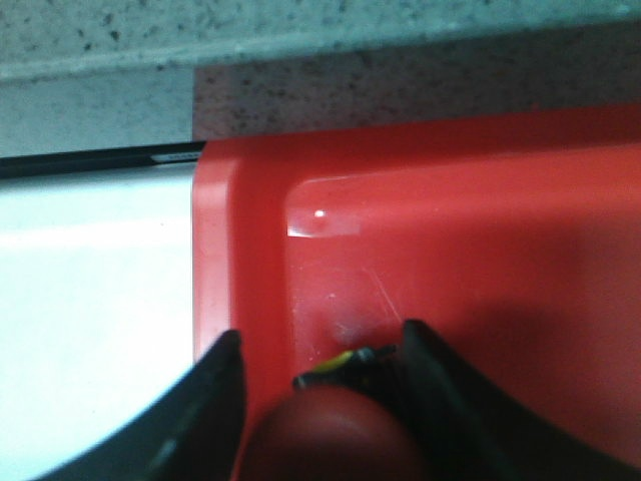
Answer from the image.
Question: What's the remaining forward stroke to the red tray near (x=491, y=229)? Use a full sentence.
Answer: Looking down the gripper's axis, the fingertips are behind the red tray near (x=491, y=229) by 6.3 cm.

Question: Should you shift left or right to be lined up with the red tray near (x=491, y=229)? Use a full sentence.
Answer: To line up with the red tray near (x=491, y=229), the gripper must shift right.

